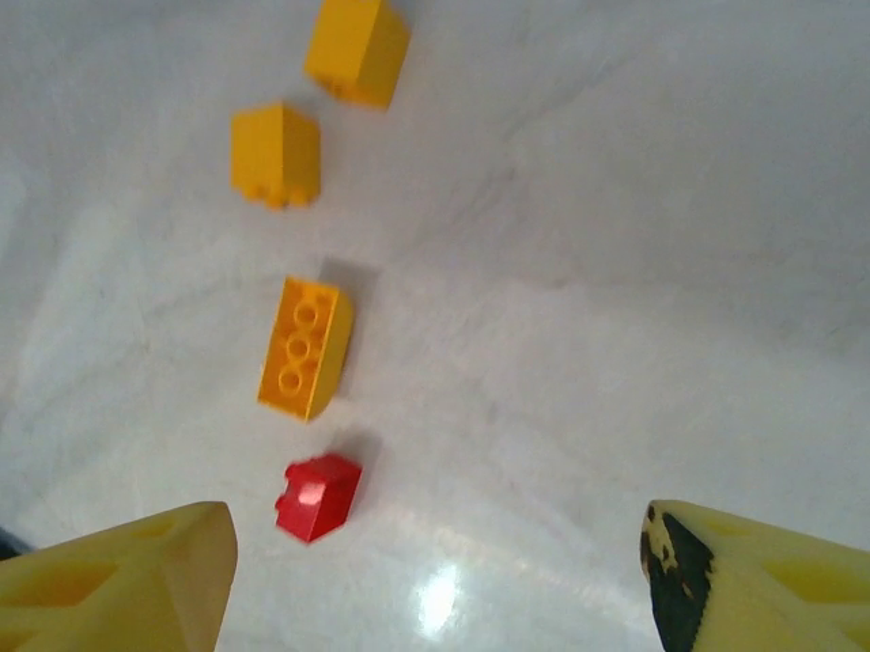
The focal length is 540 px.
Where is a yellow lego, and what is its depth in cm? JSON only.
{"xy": [360, 37], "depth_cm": 23.7}
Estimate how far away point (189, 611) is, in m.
0.078
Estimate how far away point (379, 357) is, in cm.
26.1
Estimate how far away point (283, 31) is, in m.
0.293
